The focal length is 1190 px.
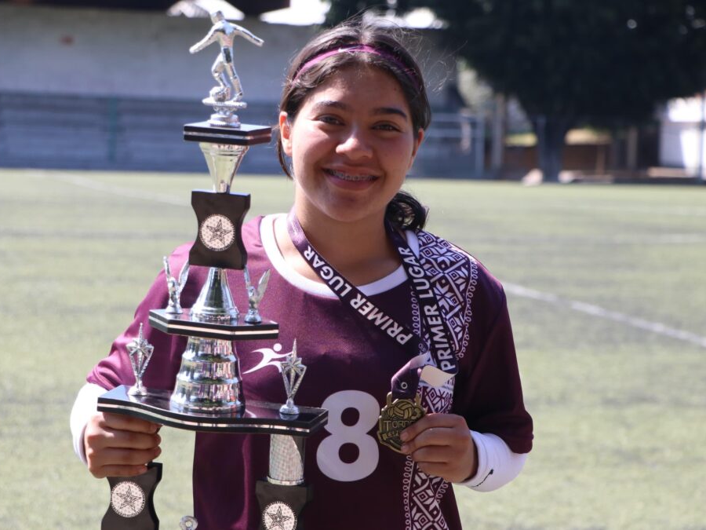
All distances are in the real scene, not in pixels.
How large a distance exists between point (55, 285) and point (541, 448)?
4.67 meters

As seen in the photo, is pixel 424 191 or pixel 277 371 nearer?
pixel 277 371

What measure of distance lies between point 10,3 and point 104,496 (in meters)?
29.9

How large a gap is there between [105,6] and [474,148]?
432 inches

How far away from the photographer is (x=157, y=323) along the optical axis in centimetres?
186

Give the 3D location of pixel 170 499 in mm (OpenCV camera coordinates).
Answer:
(-609, 783, 3970)

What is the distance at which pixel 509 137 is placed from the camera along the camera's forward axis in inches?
1990

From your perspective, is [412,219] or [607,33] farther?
[607,33]

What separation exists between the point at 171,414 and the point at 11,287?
6.68m

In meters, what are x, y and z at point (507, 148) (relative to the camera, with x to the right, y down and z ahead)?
(4.90, -3.70, 37.66)

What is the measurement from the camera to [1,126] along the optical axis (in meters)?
30.6

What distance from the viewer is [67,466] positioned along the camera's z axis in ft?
14.0

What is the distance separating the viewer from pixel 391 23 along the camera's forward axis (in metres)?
2.54

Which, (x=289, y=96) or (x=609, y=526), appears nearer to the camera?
(x=289, y=96)

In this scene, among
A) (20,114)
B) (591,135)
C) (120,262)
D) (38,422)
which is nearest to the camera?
(38,422)

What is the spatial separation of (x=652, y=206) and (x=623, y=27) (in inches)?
563

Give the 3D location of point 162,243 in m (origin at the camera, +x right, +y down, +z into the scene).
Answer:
(-1.80, -0.21, 11.23)

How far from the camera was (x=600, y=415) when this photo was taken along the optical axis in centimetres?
529

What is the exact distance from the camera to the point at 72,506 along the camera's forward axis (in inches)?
152

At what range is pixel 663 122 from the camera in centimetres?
3979

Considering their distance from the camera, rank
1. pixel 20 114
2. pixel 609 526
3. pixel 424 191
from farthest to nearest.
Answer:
pixel 20 114
pixel 424 191
pixel 609 526

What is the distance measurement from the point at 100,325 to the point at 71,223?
239 inches

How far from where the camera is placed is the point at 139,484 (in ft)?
6.46
